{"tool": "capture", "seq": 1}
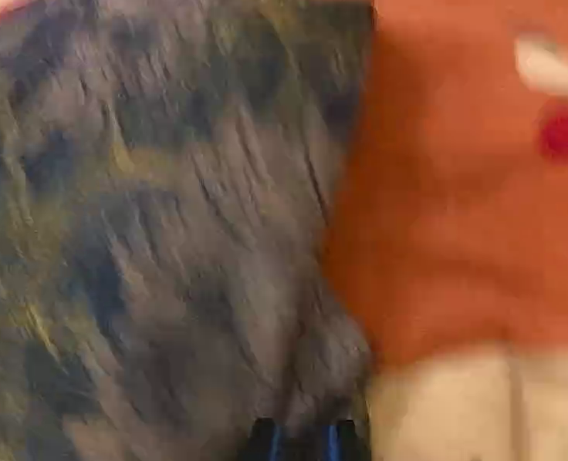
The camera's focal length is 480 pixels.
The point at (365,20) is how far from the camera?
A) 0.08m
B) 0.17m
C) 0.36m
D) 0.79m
B
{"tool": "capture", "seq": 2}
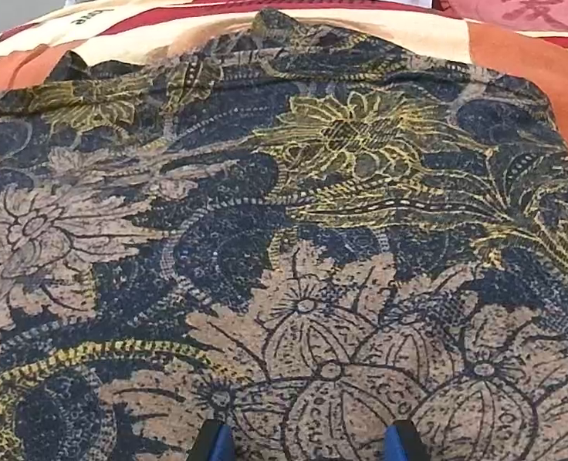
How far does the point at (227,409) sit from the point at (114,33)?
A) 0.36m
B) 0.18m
A
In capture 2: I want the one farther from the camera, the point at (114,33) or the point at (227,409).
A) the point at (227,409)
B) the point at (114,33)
B
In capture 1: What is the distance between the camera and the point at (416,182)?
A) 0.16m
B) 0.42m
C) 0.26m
A
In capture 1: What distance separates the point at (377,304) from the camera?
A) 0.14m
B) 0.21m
A
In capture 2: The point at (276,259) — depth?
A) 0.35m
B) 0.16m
B
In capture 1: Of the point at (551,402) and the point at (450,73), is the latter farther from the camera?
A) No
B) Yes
B
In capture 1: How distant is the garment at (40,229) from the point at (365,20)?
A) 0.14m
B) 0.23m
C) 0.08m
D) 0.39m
A
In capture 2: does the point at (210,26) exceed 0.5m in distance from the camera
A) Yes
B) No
B
